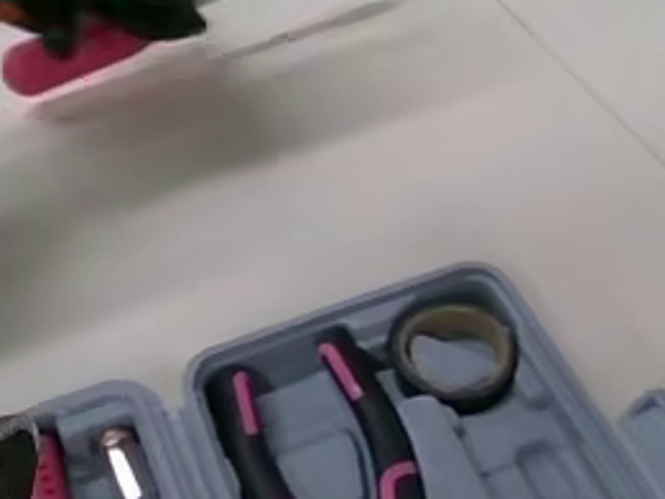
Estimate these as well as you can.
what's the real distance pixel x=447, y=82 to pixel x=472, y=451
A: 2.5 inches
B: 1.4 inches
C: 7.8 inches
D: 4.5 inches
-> C: 7.8 inches
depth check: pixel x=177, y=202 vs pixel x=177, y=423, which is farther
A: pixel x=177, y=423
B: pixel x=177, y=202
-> B: pixel x=177, y=202
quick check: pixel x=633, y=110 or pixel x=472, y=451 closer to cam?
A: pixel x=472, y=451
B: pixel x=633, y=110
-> A: pixel x=472, y=451
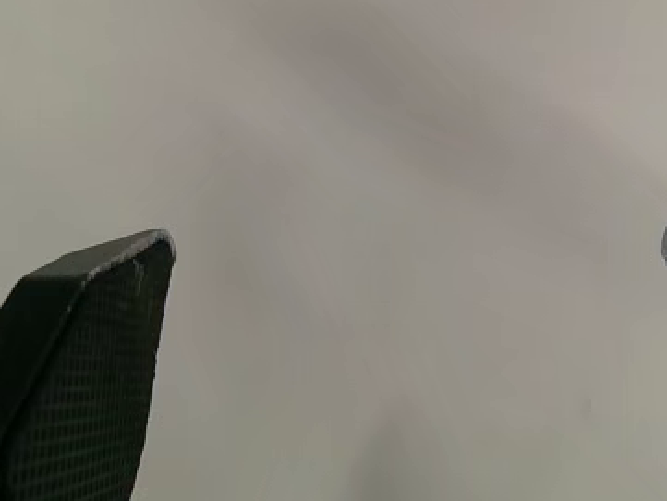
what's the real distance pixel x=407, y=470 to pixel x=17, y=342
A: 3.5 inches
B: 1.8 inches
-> A: 3.5 inches
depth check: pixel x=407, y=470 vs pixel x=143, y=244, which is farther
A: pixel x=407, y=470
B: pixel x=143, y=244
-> A: pixel x=407, y=470
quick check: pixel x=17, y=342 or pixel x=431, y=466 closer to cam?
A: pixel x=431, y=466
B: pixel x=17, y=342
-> B: pixel x=17, y=342
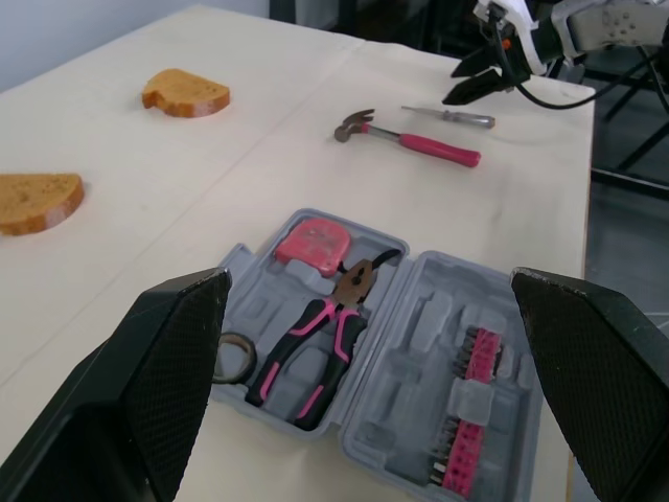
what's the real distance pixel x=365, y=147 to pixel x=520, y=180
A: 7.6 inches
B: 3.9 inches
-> A: 7.6 inches
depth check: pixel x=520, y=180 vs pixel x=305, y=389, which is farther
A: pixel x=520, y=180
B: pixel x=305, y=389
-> A: pixel x=520, y=180
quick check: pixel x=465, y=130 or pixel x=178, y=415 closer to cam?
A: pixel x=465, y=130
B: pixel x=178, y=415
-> B: pixel x=178, y=415
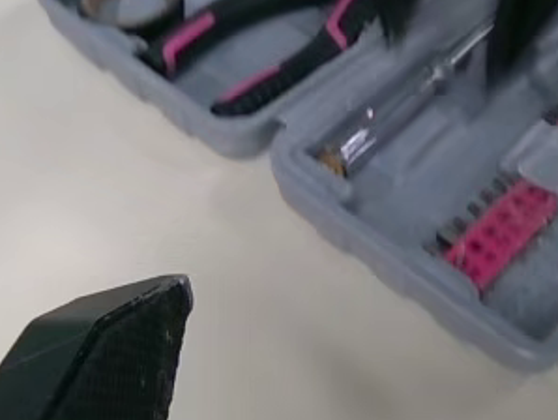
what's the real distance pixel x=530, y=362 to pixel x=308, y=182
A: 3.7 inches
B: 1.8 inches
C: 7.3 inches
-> A: 3.7 inches
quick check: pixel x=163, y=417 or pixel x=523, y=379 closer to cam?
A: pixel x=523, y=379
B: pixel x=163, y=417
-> B: pixel x=163, y=417
